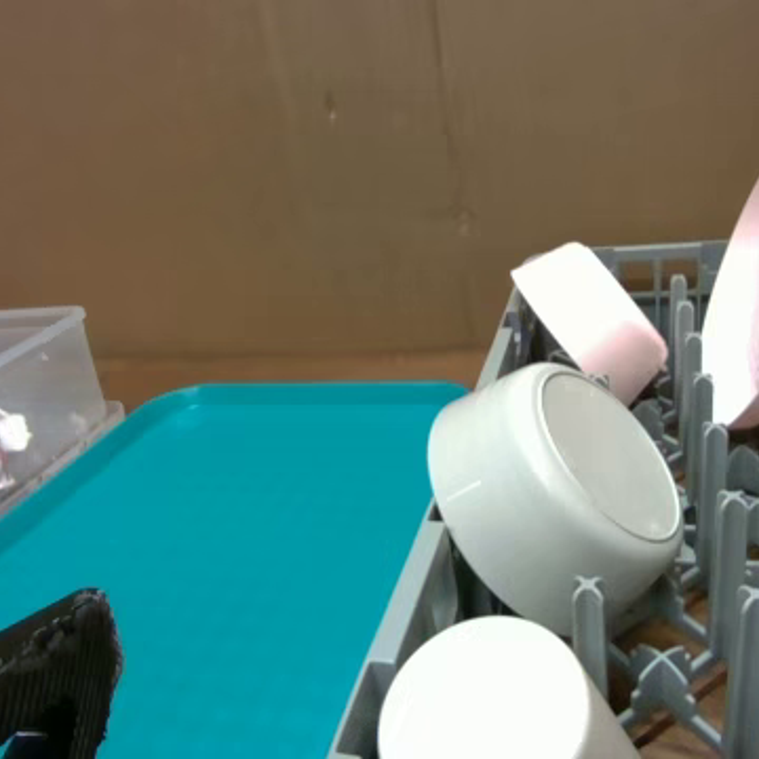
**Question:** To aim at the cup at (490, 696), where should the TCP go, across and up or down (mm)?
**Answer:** 12 to the right, 76 down

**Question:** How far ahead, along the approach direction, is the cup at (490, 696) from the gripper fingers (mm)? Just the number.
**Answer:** 53

